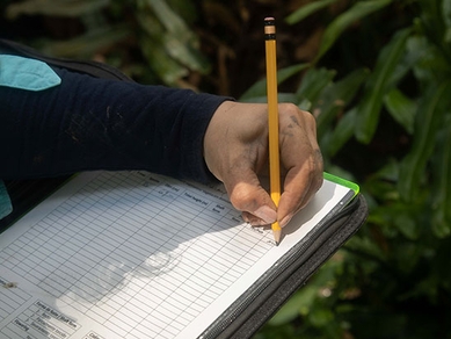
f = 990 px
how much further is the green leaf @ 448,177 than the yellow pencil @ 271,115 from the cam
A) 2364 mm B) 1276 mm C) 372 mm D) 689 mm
C) 372 mm
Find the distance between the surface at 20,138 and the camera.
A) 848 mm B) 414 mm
A) 848 mm
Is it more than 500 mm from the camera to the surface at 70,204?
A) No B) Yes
B) Yes
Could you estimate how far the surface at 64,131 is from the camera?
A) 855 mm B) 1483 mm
A) 855 mm
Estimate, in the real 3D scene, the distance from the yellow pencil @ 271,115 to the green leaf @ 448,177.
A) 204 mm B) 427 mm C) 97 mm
B) 427 mm
